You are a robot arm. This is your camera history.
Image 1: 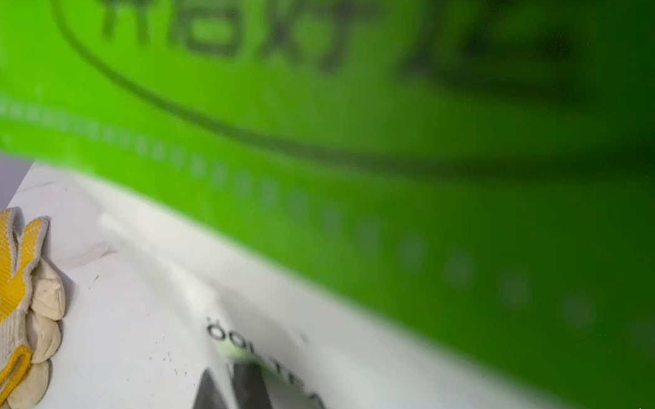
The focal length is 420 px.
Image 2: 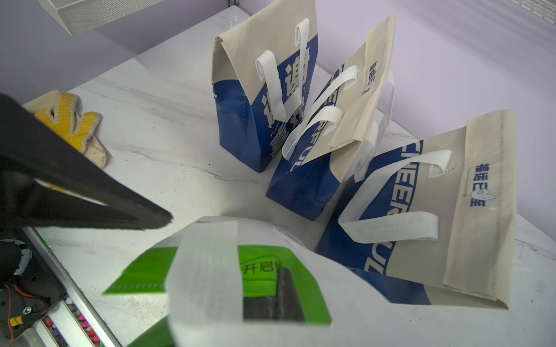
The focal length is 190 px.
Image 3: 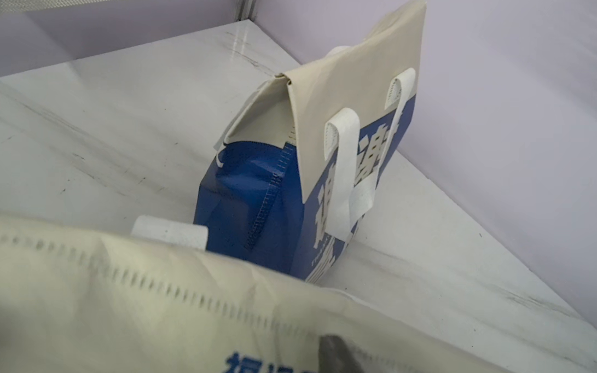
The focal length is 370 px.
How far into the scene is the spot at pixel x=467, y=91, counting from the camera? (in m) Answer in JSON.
{"answer_m": 0.543}

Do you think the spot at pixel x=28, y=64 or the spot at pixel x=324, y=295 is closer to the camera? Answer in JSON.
{"answer": "spot at pixel x=324, y=295"}

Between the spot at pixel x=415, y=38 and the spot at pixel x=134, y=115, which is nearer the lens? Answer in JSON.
{"answer": "spot at pixel x=415, y=38"}

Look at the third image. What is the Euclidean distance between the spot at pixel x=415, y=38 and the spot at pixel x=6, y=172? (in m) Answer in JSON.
{"answer_m": 0.429}

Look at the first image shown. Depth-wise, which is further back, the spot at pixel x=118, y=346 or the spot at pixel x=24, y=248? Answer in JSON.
{"answer": "spot at pixel x=24, y=248"}

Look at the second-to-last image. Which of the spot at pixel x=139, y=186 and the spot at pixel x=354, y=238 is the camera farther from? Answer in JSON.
{"answer": "spot at pixel x=139, y=186"}

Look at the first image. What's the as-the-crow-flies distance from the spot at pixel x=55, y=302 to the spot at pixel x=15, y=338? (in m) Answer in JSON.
{"answer_m": 0.040}

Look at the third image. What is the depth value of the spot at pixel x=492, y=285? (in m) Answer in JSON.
{"answer_m": 0.522}

